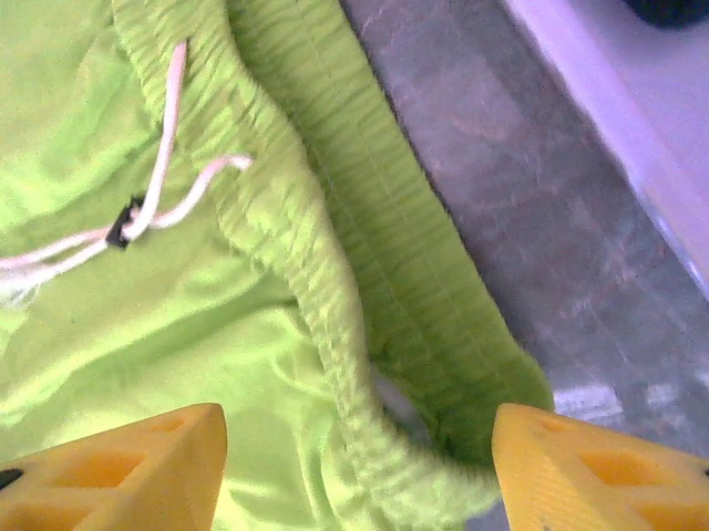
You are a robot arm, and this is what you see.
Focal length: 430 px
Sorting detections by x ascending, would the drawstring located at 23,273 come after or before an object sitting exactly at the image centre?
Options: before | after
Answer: before
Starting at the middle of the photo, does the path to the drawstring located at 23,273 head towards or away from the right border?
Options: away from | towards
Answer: away from
